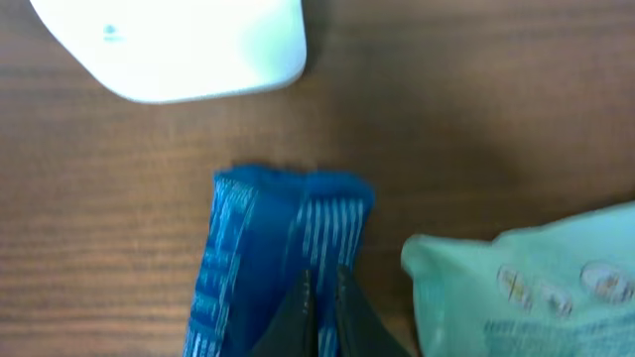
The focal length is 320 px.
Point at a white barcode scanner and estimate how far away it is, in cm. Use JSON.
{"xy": [171, 51], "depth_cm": 12.2}
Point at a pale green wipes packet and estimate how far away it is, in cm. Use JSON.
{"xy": [523, 296], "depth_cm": 9.3}
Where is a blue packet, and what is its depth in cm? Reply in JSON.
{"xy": [288, 219], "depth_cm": 11.0}
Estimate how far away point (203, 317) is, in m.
0.102
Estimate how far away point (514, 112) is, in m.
0.141
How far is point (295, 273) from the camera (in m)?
0.105
